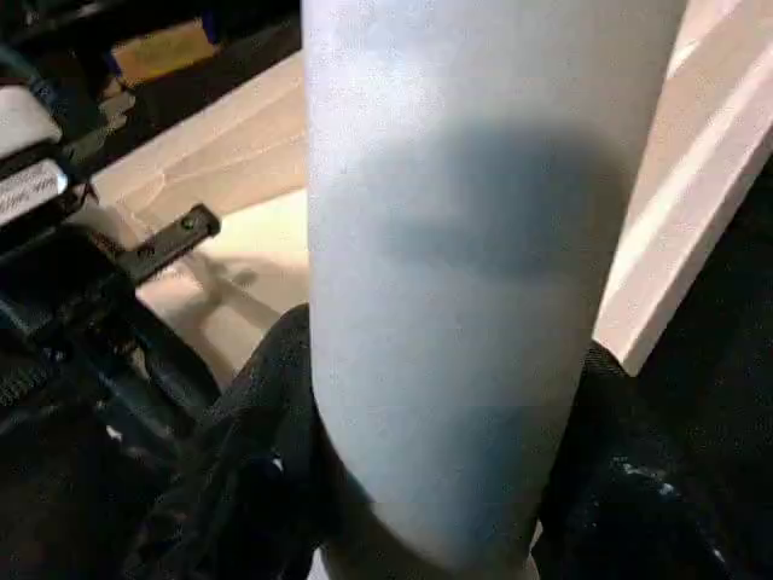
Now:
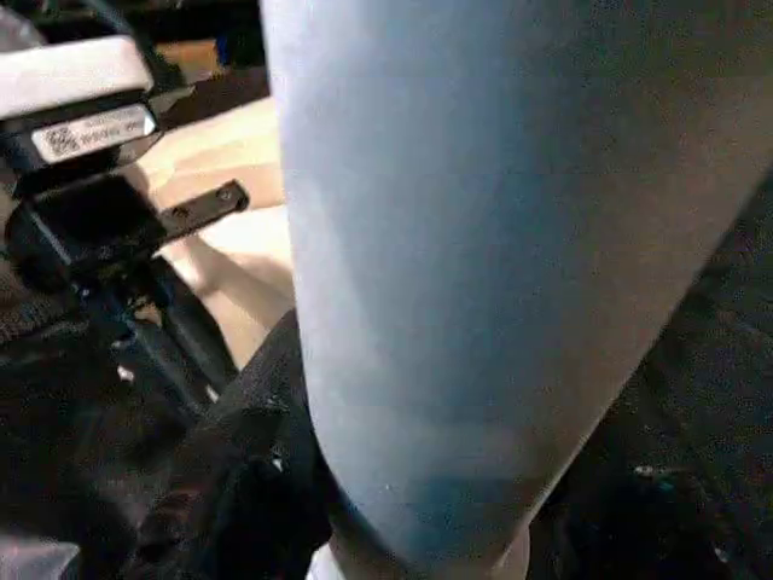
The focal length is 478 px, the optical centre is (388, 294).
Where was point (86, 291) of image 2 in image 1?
[59, 354]
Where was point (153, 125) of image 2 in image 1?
[67, 180]
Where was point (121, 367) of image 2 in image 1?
[109, 427]
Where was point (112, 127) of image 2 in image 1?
[21, 192]
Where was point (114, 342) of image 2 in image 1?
[97, 403]
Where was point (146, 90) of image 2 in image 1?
[54, 141]
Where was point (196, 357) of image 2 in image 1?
[180, 407]
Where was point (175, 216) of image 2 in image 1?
[141, 256]
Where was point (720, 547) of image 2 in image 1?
on the gripper
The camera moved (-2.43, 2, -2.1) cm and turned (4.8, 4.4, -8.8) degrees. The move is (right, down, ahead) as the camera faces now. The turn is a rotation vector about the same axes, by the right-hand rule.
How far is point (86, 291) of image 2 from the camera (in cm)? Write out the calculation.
In image 1: (59, 354)
Lens distortion: small
Corrected for the turn = (59, 354) rotated by (-4.8, -4.4, 8.8) degrees = (-11, 342)
Shift in x = -11 - 86 = -97 px
Pixels from centre = -11 - 388 = -399 px
Depth = (focal length * move right - pixels from centre * move ahead) / shift = (478 * (-2.43) - (-399) * (-2.1)) / (-97) = (-1161.54 - 837.9) / (-97) = -1999.44 / (-97) = 20.6 cm
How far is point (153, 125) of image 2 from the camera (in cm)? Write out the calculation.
In image 1: (67, 180)
Lens distortion: small
Corrected for the turn = (67, 180) rotated by (-4.8, -4.4, 8.8) degrees = (38, 165)
Shift in x = 38 - 153 = -115 px
Pixels from centre = 38 - 388 = -350 px
Depth = (focal length * move right - pixels from centre * move ahead) / shift = (478 * (-2.43) - (-350) * (-2.1)) / (-115) = (-1161.54 - 735) / (-115) = -1896.54 / (-115) = 16.5 cm
